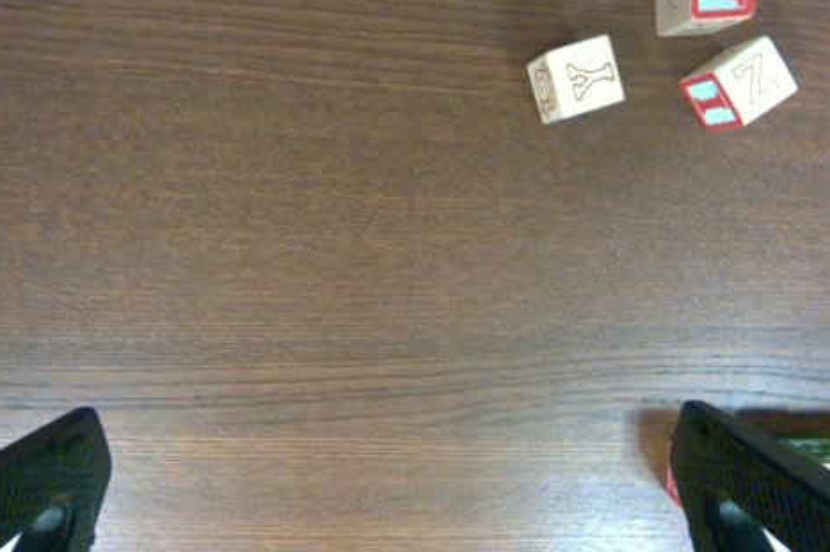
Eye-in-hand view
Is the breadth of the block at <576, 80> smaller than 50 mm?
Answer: yes
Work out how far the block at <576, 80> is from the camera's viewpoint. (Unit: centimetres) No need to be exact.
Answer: approx. 26 cm
